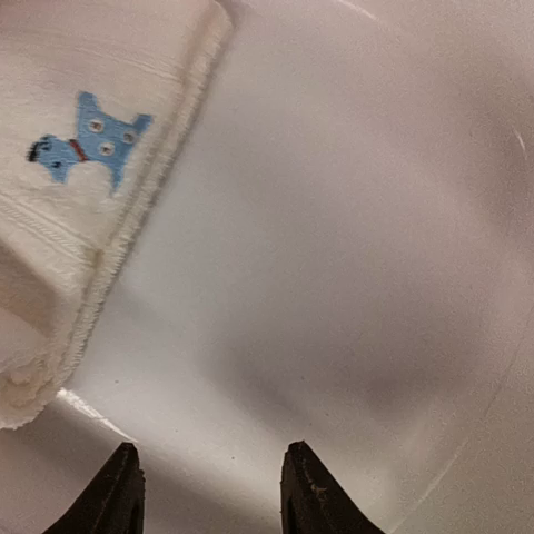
Q1. Does the right half of the photo contain more or less of the white towel at column 51, row 122 than the left half?
A1. less

Q2. As a diptych made by cutting this image in two, which panel omits the white towel at column 51, row 122, left or right?
A2. right

